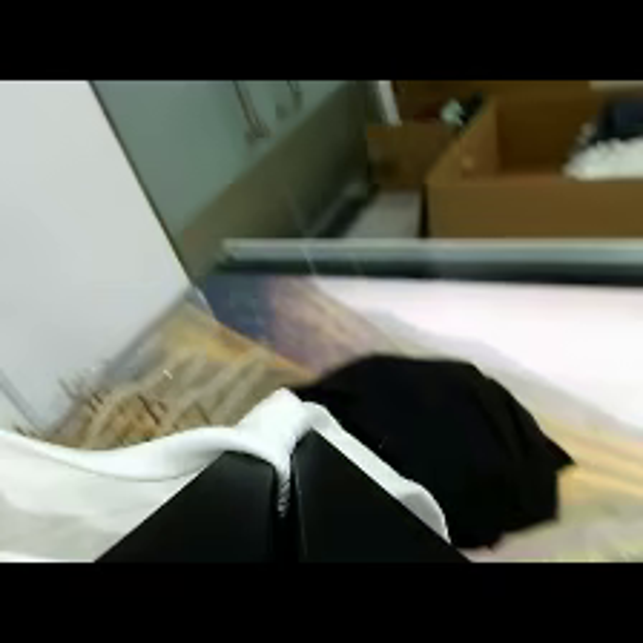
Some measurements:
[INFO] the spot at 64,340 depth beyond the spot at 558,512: 424 millimeters
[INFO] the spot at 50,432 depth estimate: 1093 millimeters
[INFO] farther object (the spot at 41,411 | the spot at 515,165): The spot at 515,165
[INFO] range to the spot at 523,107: 1658 millimeters
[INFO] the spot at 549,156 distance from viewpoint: 1666 millimeters
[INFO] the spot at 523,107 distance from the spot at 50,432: 1368 millimeters
